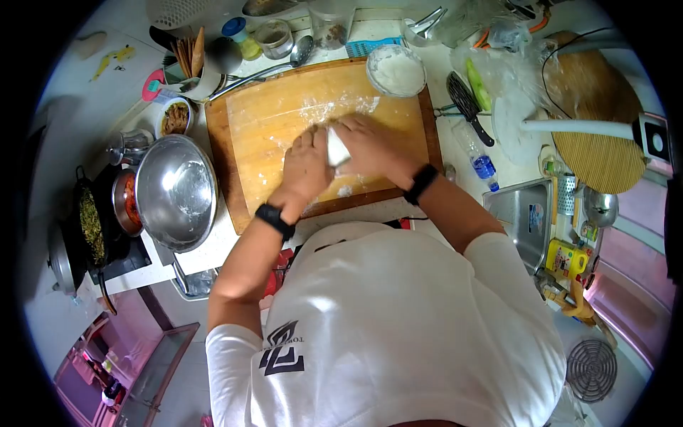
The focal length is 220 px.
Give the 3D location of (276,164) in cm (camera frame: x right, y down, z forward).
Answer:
(-16.3, -14.7, 46.6)

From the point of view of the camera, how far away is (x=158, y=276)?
56.1cm

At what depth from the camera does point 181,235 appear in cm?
49.9

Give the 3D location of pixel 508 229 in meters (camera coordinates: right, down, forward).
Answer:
(0.818, 0.001, 0.902)

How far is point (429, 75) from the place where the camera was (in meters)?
0.471

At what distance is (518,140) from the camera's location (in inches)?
20.42

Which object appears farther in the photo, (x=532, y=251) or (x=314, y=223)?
(x=532, y=251)

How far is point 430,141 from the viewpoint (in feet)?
1.624

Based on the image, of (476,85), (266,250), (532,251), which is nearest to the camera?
(266,250)

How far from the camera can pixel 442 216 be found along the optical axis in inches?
12.98

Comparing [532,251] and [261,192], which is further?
[532,251]

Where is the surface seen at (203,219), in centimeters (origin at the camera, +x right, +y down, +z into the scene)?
(-41.3, -2.7, 52.3)

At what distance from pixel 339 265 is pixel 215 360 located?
0.203 m

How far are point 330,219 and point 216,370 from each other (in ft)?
1.468

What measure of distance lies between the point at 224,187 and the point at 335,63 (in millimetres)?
417

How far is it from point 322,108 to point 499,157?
551mm

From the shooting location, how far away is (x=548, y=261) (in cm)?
71.1

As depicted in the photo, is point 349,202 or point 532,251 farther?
point 532,251

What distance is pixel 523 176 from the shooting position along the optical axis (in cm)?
59.1

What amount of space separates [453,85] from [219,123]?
2.070ft

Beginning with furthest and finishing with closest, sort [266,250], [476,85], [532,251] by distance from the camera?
[532,251]
[476,85]
[266,250]

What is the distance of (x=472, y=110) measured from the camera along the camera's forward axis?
19.24 inches

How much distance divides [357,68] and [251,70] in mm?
274
